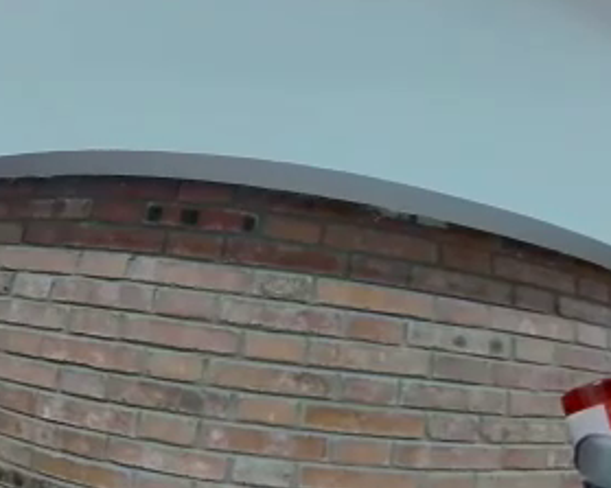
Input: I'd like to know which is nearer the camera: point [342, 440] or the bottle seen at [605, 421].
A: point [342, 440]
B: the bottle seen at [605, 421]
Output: B
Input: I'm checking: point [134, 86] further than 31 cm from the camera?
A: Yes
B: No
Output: A
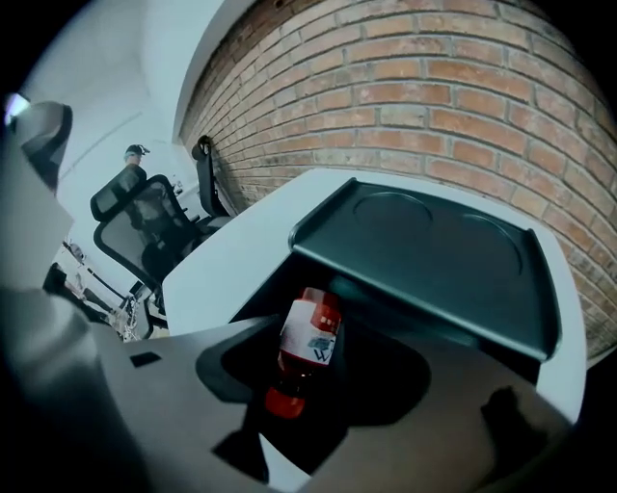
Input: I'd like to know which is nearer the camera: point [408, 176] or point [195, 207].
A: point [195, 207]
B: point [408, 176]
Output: B
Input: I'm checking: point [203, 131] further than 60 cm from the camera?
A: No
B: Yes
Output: B
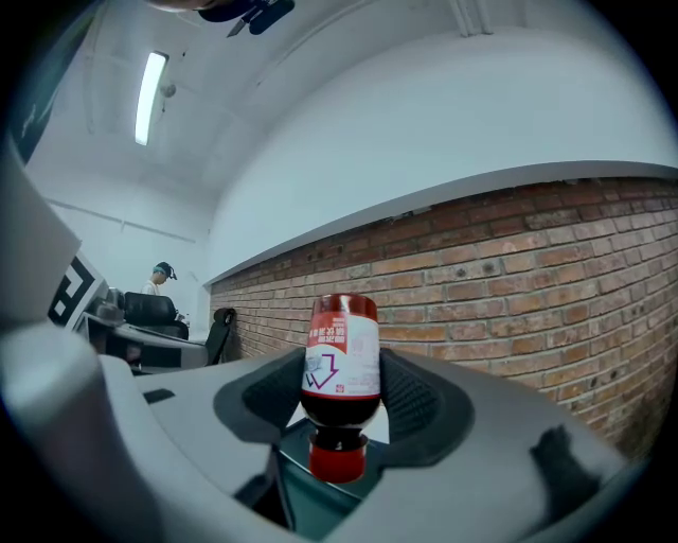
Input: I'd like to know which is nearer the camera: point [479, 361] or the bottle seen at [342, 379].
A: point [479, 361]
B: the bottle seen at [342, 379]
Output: B
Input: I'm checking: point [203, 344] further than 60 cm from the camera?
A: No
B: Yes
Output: B
